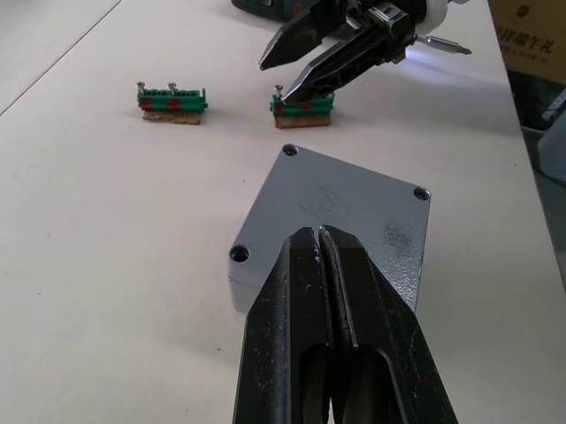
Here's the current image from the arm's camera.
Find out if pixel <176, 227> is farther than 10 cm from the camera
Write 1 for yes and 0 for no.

1

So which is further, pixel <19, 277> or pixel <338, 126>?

Pixel <338, 126>.

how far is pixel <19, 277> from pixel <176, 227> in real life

Approx. 8.4 cm.

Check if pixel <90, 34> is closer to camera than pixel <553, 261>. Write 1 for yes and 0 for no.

0

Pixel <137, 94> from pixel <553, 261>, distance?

Approx. 30.2 cm.

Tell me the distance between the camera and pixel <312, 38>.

Approx. 26.9 cm.

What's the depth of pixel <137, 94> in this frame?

Approx. 24.6 cm.

